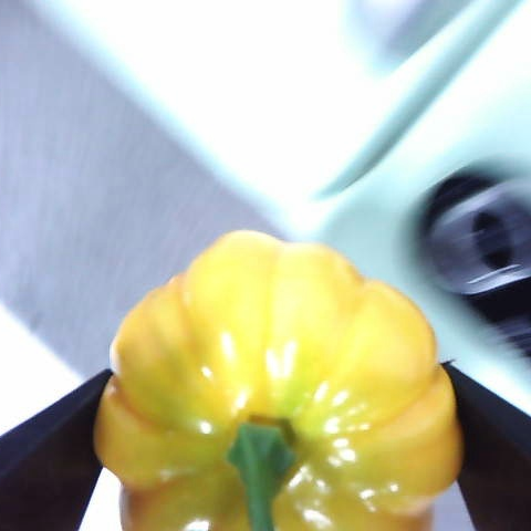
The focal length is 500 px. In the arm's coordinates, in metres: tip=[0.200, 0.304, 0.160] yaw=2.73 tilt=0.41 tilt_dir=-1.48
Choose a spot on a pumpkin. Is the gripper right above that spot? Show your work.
Pumpkin: pixel (278, 388)
Going straight down, the gripper lands at: (279, 384)
Gap right in the image ≈ 0.006 m
Gap up in the image ≈ 0.007 m
Image right, in the arm's axes = (cos(yaw), sin(yaw)) = (cos(2.73), sin(2.73)) = (-0.916, 0.400)
Image up, in the arm's axes = (-sin(yaw), cos(yaw)) = (-0.400, -0.916)
Move = gap right · image right + gap up · image up = 0.006 · (-0.916, 0.400) + 0.007 · (-0.400, -0.916) = (-0.008, -0.004) m
Goal = tip + move = (0.200, 0.304) + (-0.008, -0.004) = (0.192, 0.300) m
Length of the move = √((-0.008)² + (-0.004)²) = 0.009 m
Lined up (within 0.02 m)? 0.009 < 0.02, so yes
